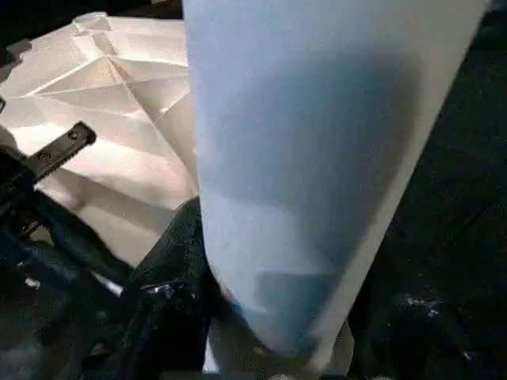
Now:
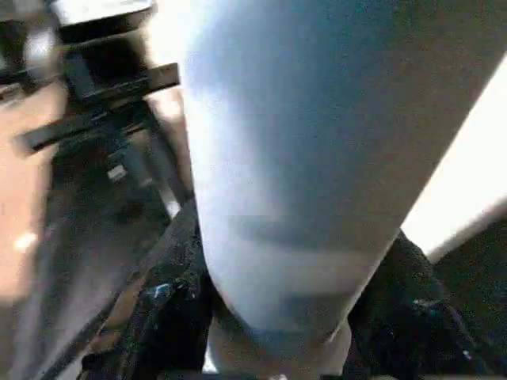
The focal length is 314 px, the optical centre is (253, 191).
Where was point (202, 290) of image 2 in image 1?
on the gripper
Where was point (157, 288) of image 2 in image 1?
on the gripper
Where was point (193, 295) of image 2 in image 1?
on the gripper
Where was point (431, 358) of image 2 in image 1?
on the gripper
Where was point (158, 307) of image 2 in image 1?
on the gripper
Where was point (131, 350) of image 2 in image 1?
on the gripper
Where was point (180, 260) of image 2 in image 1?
on the gripper
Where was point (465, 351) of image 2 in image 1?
on the gripper
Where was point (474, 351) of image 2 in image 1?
on the gripper
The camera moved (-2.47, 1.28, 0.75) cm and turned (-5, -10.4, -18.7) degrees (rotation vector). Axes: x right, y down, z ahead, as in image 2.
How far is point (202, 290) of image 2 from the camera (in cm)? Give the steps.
In image 1: it moves with the camera, so can't triangulate
Depth by eye: about 7.4 cm
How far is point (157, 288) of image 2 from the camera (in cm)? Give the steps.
In image 1: it moves with the camera, so can't triangulate
Depth by eye: about 6.5 cm
